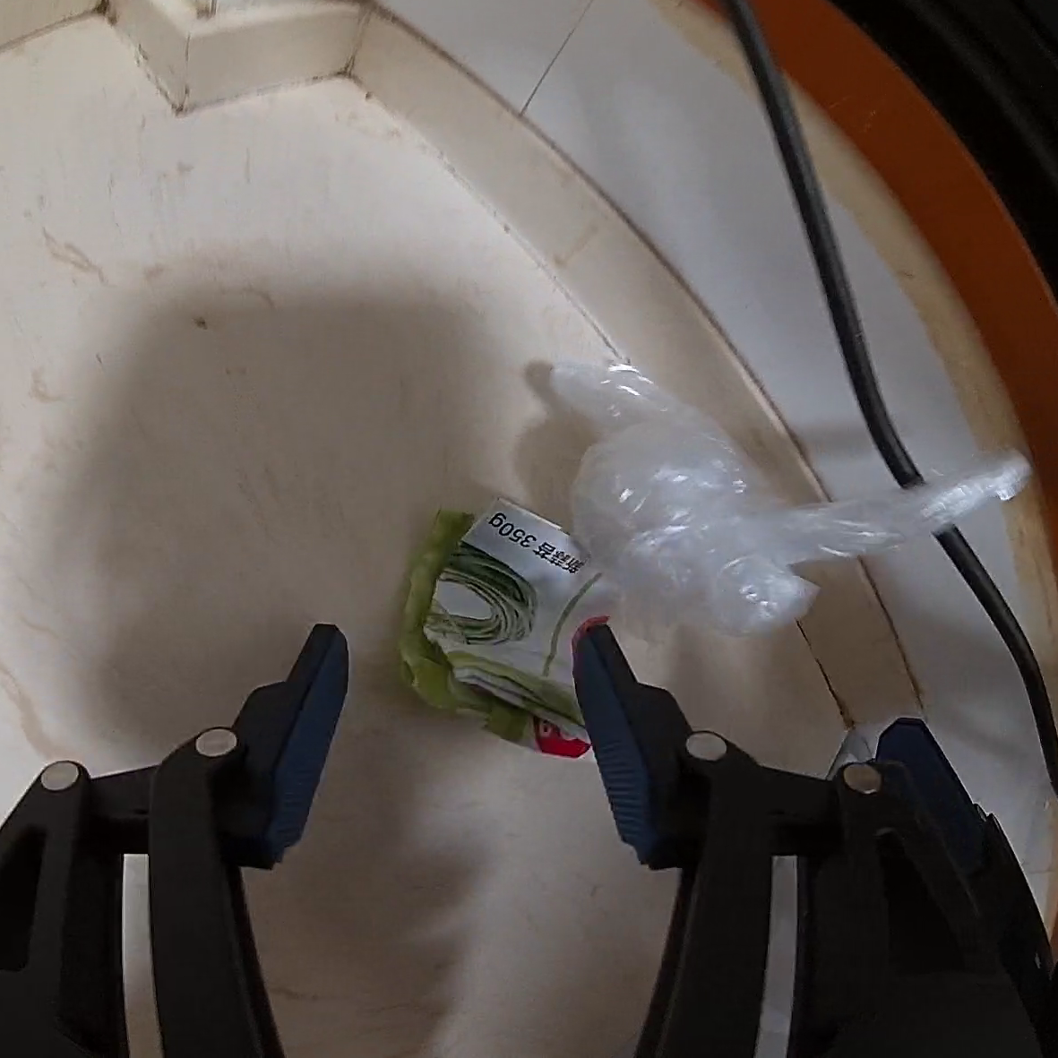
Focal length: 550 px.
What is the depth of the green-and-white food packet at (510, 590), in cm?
13.4
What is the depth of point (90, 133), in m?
0.14
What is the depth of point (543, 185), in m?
0.16
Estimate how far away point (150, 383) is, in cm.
12.4
